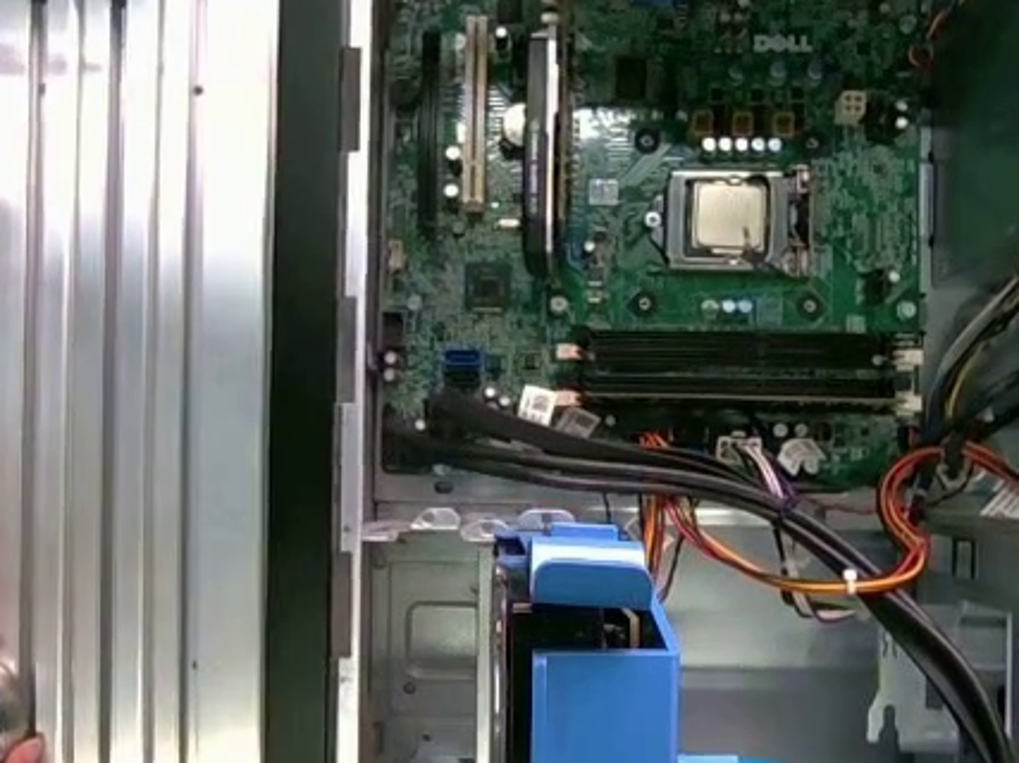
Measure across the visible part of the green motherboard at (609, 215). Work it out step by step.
Actual span ≈ 24.3 cm
Endpoints: (385, 204), (919, 231)
Apparent span = √((919 − 385)² + (231 − 204)²) = 535 px
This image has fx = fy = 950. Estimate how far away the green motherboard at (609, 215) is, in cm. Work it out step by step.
Depth = focal length × actual span / apparent span = 950 × 24.3 / 535 = 43.1 cm
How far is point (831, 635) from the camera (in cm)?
44.0
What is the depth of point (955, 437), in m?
0.387
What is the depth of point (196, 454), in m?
0.454
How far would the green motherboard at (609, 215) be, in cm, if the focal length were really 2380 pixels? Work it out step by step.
Depth = focal length × actual span / apparent span = 2380 × 24.3 / 535 = 108.1 cm
